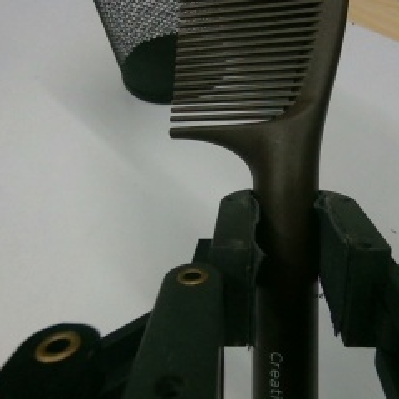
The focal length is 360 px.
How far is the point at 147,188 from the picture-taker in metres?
0.234

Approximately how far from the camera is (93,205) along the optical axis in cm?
23.4

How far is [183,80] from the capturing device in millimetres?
88

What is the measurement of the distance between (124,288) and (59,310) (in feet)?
0.111

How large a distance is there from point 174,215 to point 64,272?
67 millimetres

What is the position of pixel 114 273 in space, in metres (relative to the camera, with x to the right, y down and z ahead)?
(-0.045, 0.040, 0.205)

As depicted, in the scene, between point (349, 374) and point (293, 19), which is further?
point (349, 374)

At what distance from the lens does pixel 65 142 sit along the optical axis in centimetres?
27.0

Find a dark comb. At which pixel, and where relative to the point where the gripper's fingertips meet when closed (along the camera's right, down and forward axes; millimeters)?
(281,125), offset (-8, -25, -30)

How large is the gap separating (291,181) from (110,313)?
0.144m

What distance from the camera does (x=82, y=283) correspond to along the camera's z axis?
8.08 inches

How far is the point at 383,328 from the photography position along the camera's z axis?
6.3 centimetres

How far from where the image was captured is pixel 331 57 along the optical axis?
8.0cm

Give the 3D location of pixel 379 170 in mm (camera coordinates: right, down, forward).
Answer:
(112, -18, 211)

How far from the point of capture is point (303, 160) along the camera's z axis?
80mm

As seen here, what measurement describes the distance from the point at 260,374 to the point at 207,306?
0.124ft

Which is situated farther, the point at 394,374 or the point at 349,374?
the point at 349,374

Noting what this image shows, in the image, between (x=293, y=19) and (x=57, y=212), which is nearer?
(x=293, y=19)
